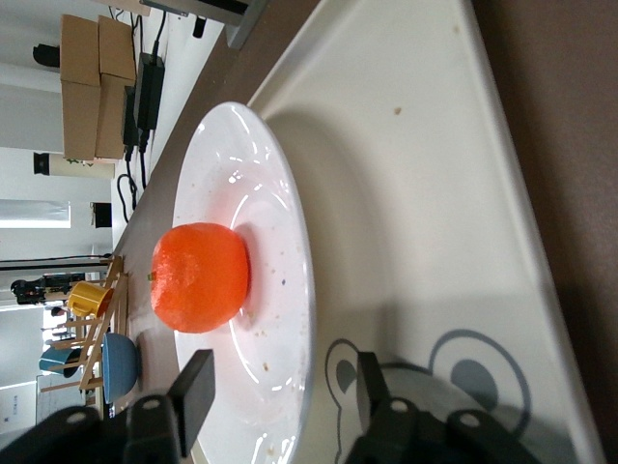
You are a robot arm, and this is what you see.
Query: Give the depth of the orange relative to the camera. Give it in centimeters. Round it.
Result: 23 cm
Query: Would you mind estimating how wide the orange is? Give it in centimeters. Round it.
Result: 6 cm
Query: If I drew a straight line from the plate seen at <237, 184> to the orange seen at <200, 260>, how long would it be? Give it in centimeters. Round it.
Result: 6 cm
